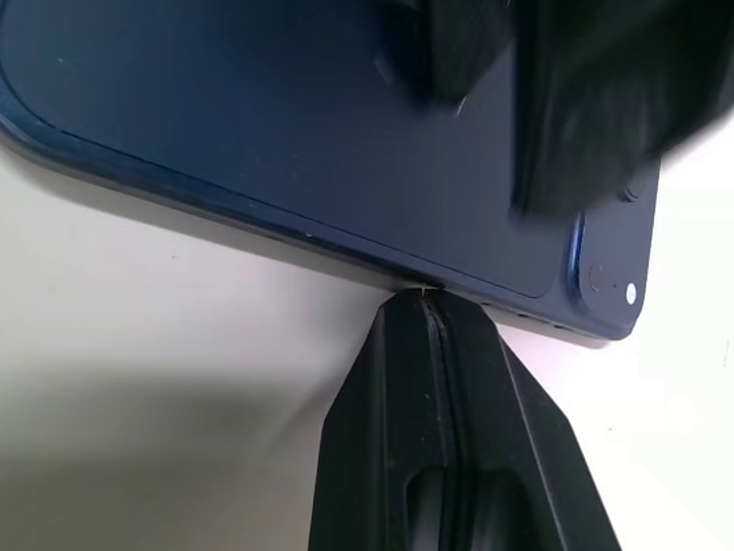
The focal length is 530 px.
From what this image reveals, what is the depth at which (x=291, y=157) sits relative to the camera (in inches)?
3.08

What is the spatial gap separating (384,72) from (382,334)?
0.044 meters

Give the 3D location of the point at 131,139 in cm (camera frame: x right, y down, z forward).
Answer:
(-3.0, -1.7, 6.7)

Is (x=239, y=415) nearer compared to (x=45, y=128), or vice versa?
(x=45, y=128)

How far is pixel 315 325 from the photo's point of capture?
0.301ft

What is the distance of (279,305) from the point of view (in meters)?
0.088

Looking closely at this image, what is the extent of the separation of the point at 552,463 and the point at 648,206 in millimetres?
125

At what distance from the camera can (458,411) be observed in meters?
0.063

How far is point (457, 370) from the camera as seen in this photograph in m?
0.069

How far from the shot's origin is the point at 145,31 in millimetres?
67

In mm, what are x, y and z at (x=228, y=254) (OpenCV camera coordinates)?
(-22, -3, 82)

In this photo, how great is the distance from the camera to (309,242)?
0.274ft

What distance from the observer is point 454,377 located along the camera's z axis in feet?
0.224

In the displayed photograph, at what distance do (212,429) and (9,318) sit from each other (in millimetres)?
32

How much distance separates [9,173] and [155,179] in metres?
0.017

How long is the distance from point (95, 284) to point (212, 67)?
34 millimetres

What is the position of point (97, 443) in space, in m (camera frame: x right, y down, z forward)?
(-0.038, 0.024, 0.074)

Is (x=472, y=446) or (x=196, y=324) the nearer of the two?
(x=472, y=446)

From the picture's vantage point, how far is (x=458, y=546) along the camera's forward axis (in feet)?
0.203

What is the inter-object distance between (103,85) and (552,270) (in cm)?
9.9
